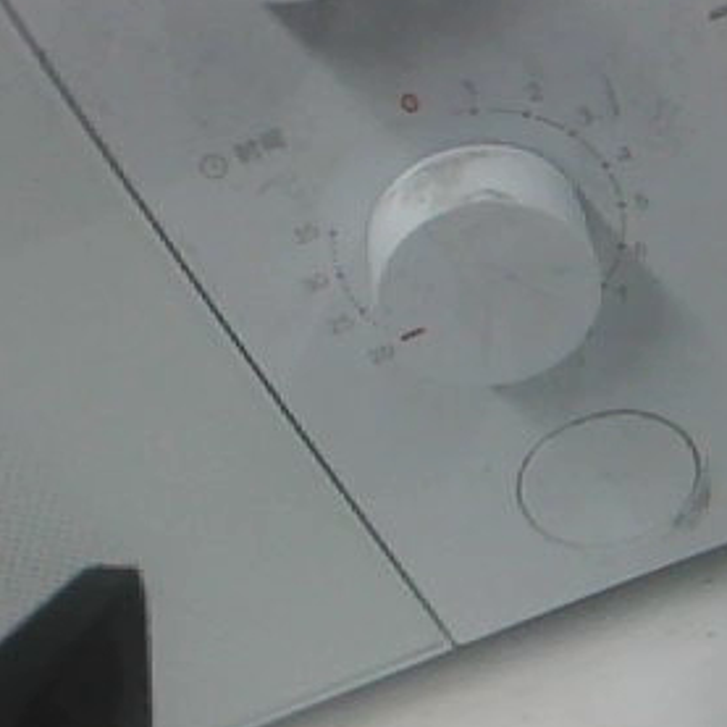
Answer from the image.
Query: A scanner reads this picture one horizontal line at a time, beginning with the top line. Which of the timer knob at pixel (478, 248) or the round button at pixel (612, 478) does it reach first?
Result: The timer knob
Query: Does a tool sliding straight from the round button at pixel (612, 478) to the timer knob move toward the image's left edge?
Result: Yes
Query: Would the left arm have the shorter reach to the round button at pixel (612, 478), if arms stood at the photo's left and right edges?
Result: No
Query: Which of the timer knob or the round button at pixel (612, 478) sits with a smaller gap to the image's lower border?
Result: The round button
